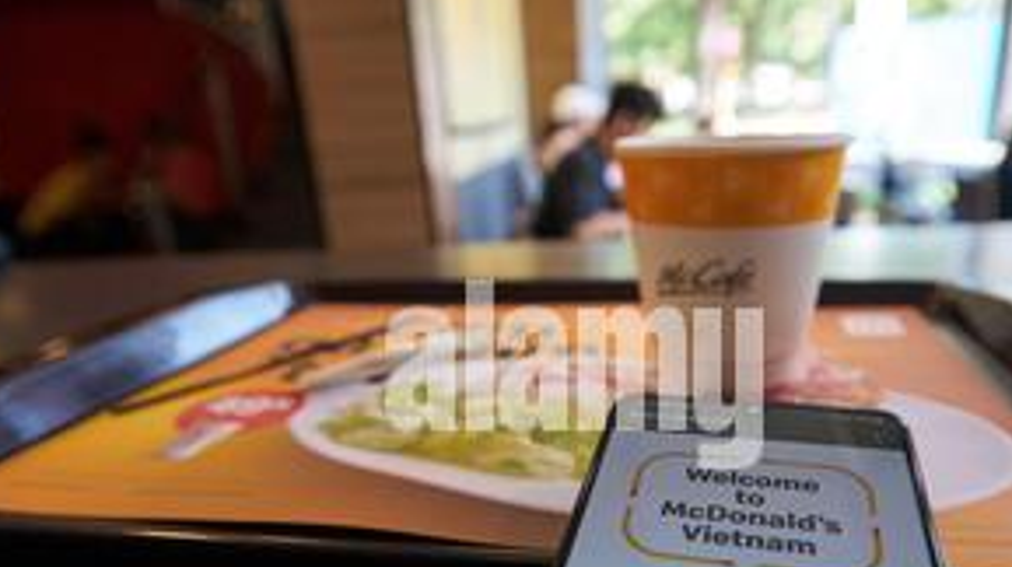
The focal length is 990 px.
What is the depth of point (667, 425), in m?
0.231
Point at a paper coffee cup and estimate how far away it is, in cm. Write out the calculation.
Pixel: (737, 232)
Opposite edges: (695, 138), (793, 376)
Size in the image = √((793 - 695)² + (376 - 138)²) = 257 px
Physical size ≈ 7.9 cm
Depth = focal length × physical size / size in the image = 990 × 7.9 / 257 = 30.4 cm
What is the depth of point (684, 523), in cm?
21.4
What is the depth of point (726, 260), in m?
0.305
